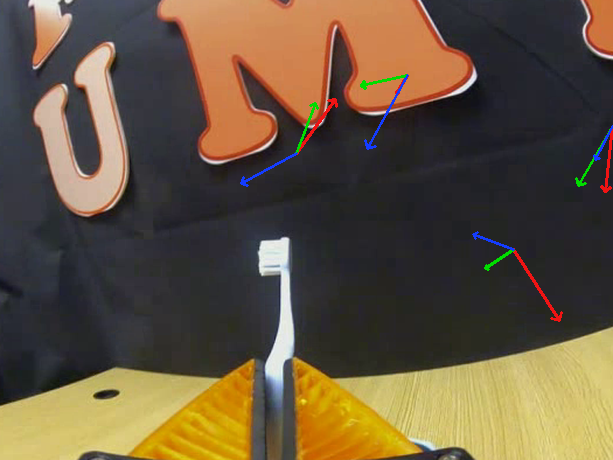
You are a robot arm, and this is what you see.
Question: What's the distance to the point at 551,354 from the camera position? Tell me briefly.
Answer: About 15 inches.

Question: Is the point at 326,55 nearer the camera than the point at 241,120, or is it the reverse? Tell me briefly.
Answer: The point at 326,55.

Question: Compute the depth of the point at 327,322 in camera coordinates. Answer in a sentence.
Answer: It's roughly 20 inches from the lens.

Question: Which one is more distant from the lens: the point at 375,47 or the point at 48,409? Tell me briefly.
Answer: Probably the point at 48,409.

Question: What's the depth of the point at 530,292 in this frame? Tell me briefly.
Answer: 16 inches.

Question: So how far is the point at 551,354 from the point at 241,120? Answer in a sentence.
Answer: That's roughly 21 inches.

